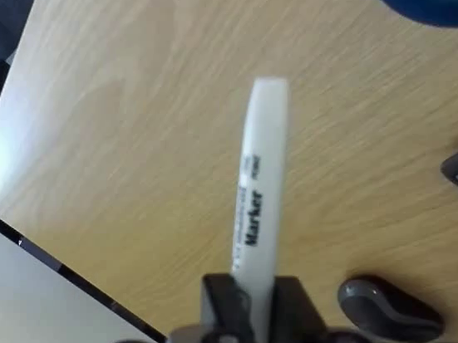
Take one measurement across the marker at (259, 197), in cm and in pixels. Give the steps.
True span: about 5.7 cm
Edge pixels: (250, 298), (270, 77)
Span in the image = sqrt((270 - 250)^2 + (298 - 77)^2) = 222 px
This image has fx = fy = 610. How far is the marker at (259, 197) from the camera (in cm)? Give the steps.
Distance from the camera = focal length * true span / span in the image = 610 * 5.7 / 222 = 15.7 cm
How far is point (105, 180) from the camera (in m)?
0.661
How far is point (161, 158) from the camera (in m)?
0.581
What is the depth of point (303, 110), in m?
0.453
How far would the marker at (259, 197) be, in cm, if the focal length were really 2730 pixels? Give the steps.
Distance from the camera = focal length * true span / span in the image = 2730 * 5.7 / 222 = 70.1 cm
